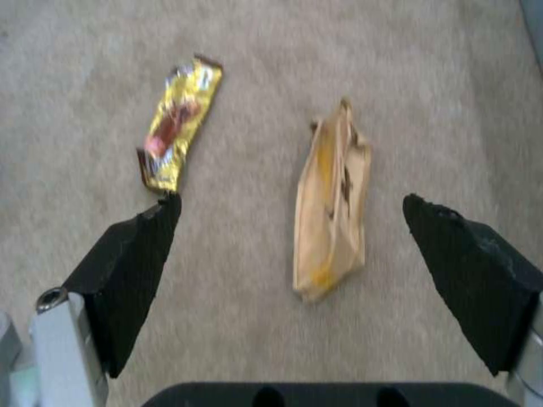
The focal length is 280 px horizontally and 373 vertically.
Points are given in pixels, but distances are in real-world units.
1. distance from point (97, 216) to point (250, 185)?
About 19.6 cm
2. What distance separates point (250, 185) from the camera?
About 36.9 cm
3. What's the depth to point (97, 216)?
About 34.7 cm
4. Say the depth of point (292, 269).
About 32.3 cm
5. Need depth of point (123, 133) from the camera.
About 40.3 cm
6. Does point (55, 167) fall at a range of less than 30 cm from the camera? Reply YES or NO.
NO
